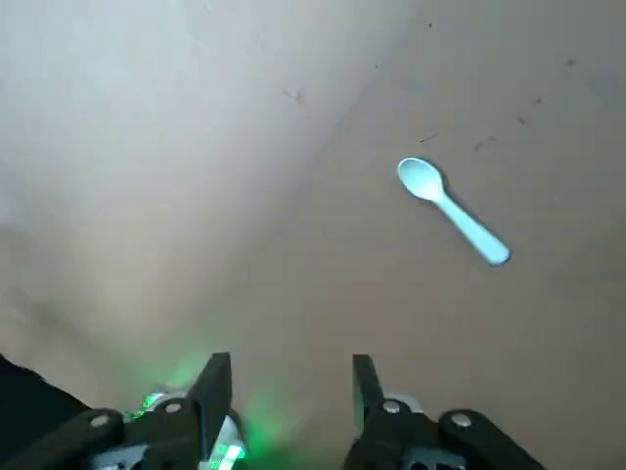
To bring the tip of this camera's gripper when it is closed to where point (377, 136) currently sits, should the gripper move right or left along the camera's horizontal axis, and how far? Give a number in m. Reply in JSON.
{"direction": "right", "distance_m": 0.072}

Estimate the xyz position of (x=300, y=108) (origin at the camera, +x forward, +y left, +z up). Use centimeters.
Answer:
(38.9, 1.4, 13.2)

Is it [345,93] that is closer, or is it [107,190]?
[345,93]

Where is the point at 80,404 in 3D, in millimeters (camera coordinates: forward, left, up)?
(729, 453, -326)

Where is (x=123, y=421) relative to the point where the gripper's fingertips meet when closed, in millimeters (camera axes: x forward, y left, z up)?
(-48, 46, 2)

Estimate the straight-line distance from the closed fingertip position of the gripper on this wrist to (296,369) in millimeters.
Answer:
433

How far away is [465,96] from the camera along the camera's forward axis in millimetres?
349

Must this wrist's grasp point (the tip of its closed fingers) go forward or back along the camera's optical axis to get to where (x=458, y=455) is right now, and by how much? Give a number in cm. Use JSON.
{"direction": "back", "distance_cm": 6.3}

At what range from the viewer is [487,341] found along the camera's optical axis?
460 mm

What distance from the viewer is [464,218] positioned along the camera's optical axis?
1.312 ft

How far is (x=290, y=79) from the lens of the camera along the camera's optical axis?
14.90 inches

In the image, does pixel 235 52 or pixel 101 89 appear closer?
pixel 235 52

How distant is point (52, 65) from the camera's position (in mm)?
436

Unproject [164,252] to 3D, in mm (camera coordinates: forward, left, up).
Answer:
(522, 206, -21)

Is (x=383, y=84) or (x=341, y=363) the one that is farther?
(x=341, y=363)

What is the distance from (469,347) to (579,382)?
5.23 inches

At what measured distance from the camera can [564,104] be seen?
13.05 inches

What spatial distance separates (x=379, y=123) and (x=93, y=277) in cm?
48.7

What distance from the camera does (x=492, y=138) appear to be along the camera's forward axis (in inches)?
14.14

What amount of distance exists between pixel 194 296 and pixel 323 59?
364 mm

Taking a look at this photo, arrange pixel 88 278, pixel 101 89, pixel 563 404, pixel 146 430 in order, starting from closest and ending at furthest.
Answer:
pixel 146 430 → pixel 101 89 → pixel 563 404 → pixel 88 278

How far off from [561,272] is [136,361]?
0.650 m

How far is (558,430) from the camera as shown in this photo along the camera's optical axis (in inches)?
19.42

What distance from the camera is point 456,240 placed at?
0.414 m

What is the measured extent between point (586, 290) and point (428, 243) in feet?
0.560

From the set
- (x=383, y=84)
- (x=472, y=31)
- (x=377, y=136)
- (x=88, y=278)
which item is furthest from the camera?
(x=88, y=278)

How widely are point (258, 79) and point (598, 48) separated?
0.300 m
